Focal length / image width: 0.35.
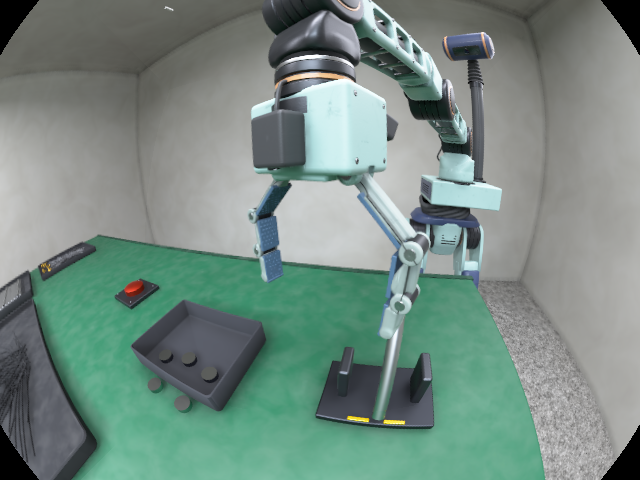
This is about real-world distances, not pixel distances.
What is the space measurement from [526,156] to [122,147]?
4769mm

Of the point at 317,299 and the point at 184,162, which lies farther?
the point at 184,162

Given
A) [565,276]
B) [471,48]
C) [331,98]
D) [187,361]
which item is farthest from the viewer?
[565,276]

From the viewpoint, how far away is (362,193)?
143 mm

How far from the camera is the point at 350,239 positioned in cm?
205.2

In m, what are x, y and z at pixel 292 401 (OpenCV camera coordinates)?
(-0.042, 0.245, 0.275)

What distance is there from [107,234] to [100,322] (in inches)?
112.50

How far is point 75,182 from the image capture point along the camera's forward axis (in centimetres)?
146.3

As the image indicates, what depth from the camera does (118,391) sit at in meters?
0.218

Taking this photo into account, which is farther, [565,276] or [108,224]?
[108,224]

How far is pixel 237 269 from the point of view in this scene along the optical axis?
675mm

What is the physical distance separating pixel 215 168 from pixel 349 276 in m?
2.139

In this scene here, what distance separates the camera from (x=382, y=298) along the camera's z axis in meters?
0.516

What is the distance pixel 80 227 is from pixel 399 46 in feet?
11.202

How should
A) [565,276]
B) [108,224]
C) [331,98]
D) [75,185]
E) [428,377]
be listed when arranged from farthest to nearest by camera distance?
[108,224], [75,185], [565,276], [428,377], [331,98]

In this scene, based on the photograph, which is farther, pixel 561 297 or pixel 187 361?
pixel 561 297

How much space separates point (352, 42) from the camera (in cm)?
12.1

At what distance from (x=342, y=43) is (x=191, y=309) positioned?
541 millimetres

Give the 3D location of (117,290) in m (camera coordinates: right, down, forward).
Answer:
(-0.685, 0.171, 0.519)

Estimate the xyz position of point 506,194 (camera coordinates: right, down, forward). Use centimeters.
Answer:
(168.2, -41.0, 148.3)

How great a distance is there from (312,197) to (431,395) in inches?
73.68

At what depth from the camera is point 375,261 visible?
206.6cm

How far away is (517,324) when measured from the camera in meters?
1.180
